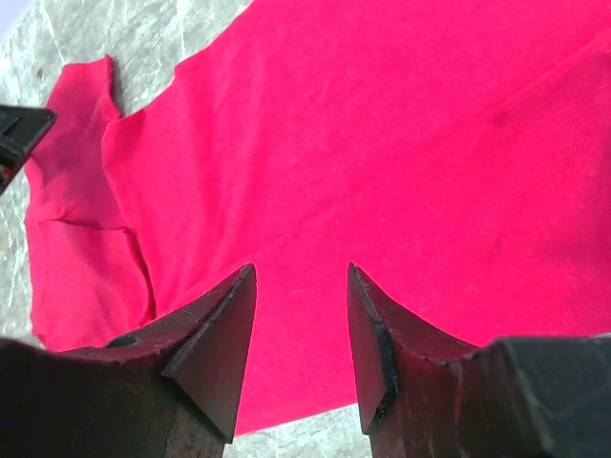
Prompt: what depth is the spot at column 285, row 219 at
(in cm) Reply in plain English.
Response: By my estimate, the spot at column 285, row 219 is 29.5 centimetres from the camera.

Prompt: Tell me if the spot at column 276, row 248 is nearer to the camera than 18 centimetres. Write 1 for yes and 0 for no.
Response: 0

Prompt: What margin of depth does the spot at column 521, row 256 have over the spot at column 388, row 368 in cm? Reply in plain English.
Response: Relative to the spot at column 388, row 368, the spot at column 521, row 256 is further back by 15.2 centimetres.

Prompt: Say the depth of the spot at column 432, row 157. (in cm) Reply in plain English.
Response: The camera sees the spot at column 432, row 157 at a depth of 24.1 centimetres.

